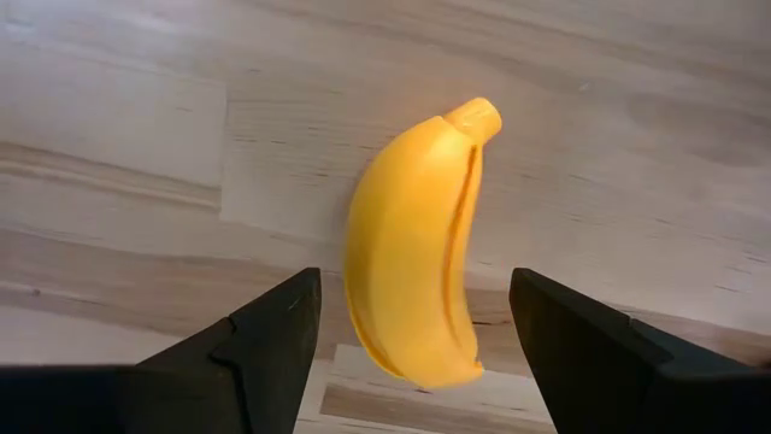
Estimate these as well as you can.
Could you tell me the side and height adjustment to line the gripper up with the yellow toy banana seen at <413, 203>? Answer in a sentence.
Move the gripper 0.004 meters to the left and 0.027 meters up.
